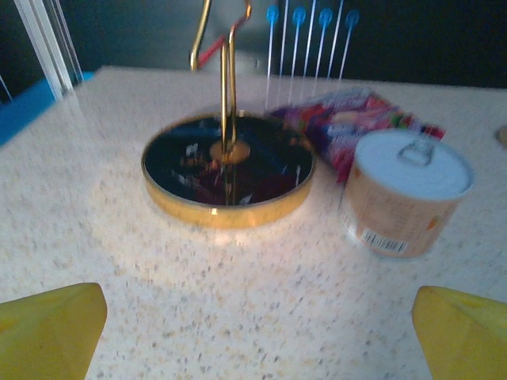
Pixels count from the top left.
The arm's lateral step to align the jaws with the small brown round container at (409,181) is 0.09 metres right.
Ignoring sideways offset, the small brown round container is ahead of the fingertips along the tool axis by 0.11 metres.
